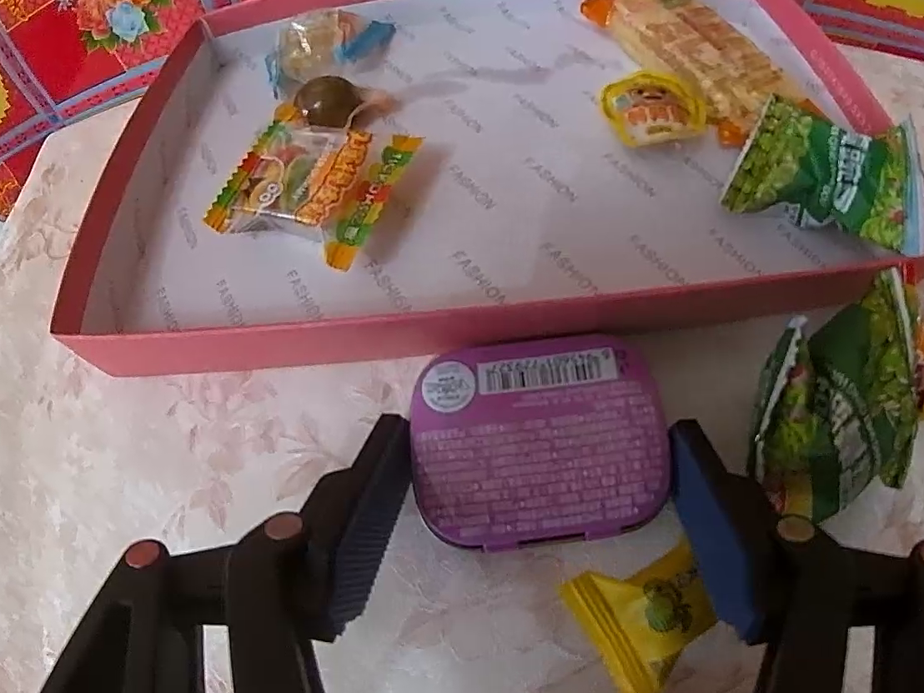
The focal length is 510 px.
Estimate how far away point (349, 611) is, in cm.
6.9
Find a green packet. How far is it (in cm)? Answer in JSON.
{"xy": [836, 400], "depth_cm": 9.5}
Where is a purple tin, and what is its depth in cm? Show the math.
Pixel: (535, 441)
Opposite edges: (413, 457), (665, 428)
Span in pixels = √((665 − 413)² + (457 − 428)²) = 254 px
True span ≈ 5.7 cm
Distance = focal length × true span ÷ span in pixels = 510 × 5.7 ÷ 254 = 11.4 cm
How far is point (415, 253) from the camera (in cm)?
15.1
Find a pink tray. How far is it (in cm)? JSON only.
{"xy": [123, 351], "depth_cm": 10.9}
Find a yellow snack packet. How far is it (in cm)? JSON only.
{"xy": [641, 622], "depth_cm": 9.1}
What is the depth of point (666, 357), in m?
0.136
